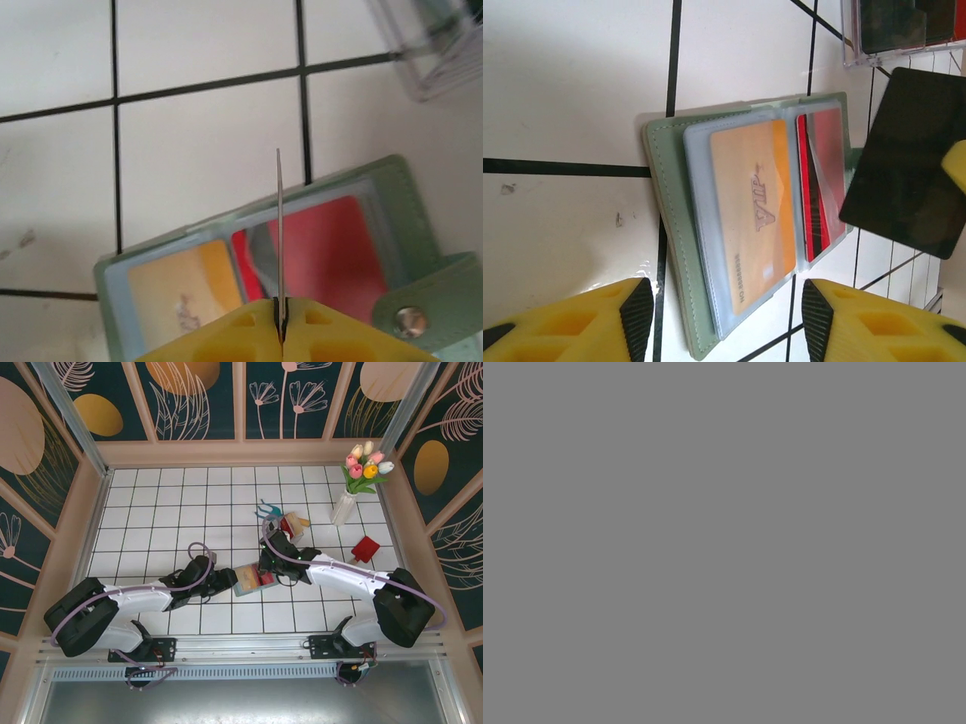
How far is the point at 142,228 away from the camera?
0.202 metres

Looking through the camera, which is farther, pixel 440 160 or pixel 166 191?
pixel 166 191

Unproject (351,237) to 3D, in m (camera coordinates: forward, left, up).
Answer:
(0.155, -0.044, -0.022)

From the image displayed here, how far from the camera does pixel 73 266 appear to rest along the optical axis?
0.220 m

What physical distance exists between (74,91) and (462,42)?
0.190 meters

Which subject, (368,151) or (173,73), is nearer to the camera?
(368,151)

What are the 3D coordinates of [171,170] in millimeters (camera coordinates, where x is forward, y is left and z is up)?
(195, 33, 5)

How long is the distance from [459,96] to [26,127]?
223 millimetres

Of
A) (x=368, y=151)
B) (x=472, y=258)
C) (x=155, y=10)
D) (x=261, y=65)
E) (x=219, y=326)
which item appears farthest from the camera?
(x=155, y=10)

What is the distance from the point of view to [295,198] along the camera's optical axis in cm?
16.7

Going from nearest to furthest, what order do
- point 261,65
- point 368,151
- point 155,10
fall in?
point 368,151 < point 261,65 < point 155,10

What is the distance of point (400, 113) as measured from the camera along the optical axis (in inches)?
5.93

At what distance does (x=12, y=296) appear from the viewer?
0.239 meters

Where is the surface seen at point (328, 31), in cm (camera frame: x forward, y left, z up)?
(16.3, -3.6, 6.2)

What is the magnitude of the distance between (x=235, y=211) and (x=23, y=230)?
0.440ft

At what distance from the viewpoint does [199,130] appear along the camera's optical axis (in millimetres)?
189

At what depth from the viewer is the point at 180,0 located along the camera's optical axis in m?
0.195

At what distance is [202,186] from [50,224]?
0.319ft

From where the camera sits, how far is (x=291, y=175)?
0.169m

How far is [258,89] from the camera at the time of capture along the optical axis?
177 mm

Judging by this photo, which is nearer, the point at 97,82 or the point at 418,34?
the point at 418,34

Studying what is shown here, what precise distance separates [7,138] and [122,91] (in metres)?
0.086

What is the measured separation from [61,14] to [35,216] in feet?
0.370
